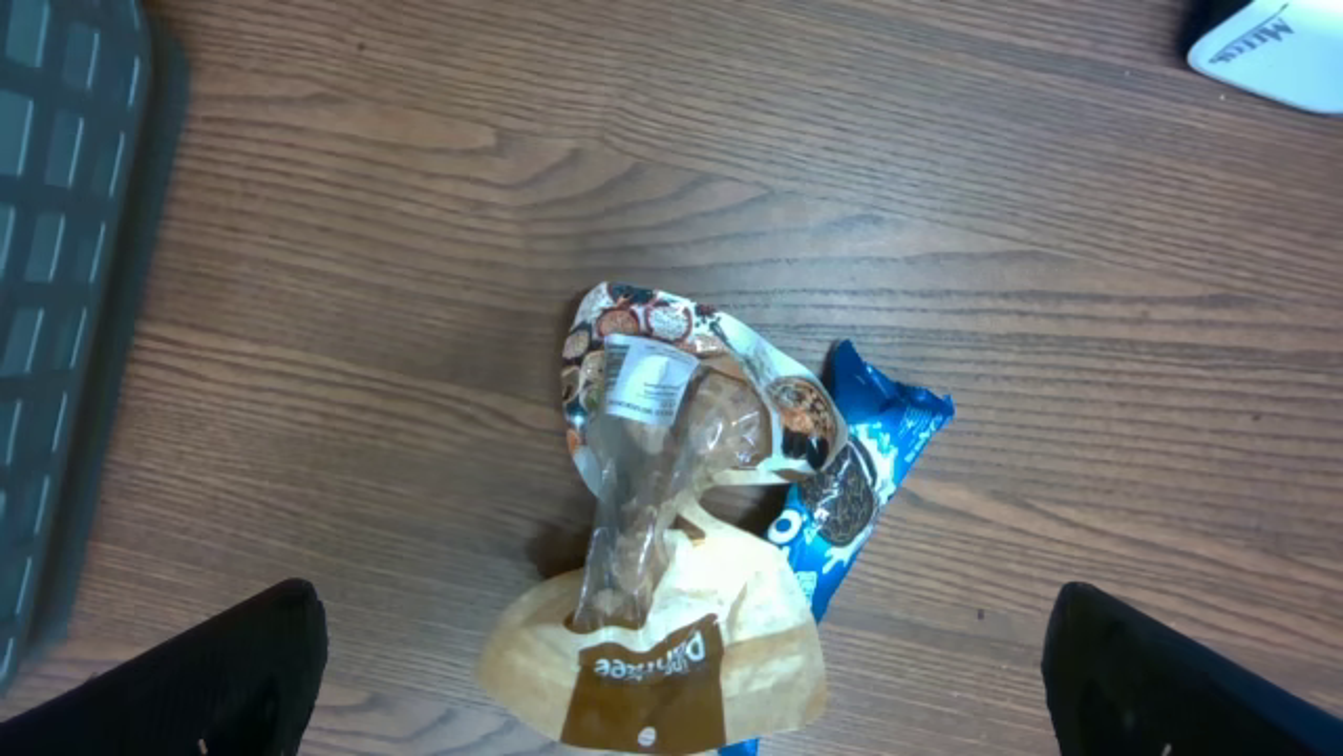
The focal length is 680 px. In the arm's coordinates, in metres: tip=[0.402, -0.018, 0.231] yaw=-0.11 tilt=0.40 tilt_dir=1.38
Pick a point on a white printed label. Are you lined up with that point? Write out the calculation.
White printed label: pixel (651, 368)
Going straight down, the gripper lands at: (657, 434)
Gap right in the image ≈ -0.002 m
Gap up in the image ≈ 0.028 m
Image right, in the arm's axes = (cos(yaw), sin(yaw)) = (cos(-0.11), sin(-0.11)) = (0.994, -0.110)
Image up, in the arm's axes = (-sin(yaw), cos(yaw)) = (0.110, 0.994)
Move = gap right * image right + gap up * image up = -0.002 * (0.994, -0.110) + 0.028 * (0.110, 0.994) = (0.001, 0.028) m
Goal = tip + move = (0.402, -0.018) + (0.001, 0.028) = (0.403, 0.010) m
Length of the move = sqrt(0.001^2 + 0.028^2) = 0.028 m
Lined up (within 0.02 m)? 0.028 >= 0.02, so no
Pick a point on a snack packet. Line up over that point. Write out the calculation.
Snack packet: pixel (651, 658)
Going straight down, the gripper lands at: (657, 434)
Gap right in the image ≈ -0.002 m
Gap up in the image ≈ -0.096 m
Image right, in the arm's axes = (cos(yaw), sin(yaw)) = (cos(-0.11), sin(-0.11)) = (0.994, -0.110)
Image up, in the arm's axes = (-sin(yaw), cos(yaw)) = (0.110, 0.994)
Move = gap right * image right + gap up * image up = -0.002 * (0.994, -0.110) + (-0.096) * (0.110, 0.994) = (-0.013, -0.095) m
Goal = tip + move = (0.402, -0.018) + (-0.013, -0.095) = (0.389, -0.113) m
Length of the move = sqrt((-0.013)^2 + (-0.095)^2) = 0.096 m
Lined up before the move (within 0.02 m)? 0.096 >= 0.02, so no
